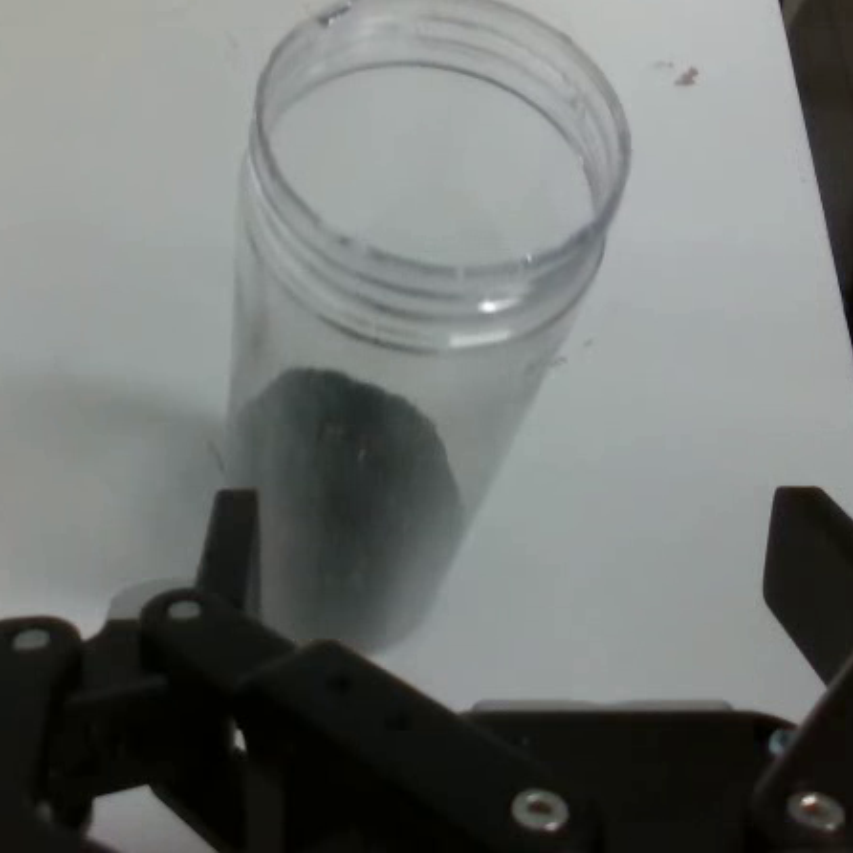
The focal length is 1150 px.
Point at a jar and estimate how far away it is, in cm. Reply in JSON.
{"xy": [425, 301], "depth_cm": 17.5}
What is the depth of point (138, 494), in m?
0.339
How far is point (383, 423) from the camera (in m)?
0.209
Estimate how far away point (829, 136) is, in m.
1.158
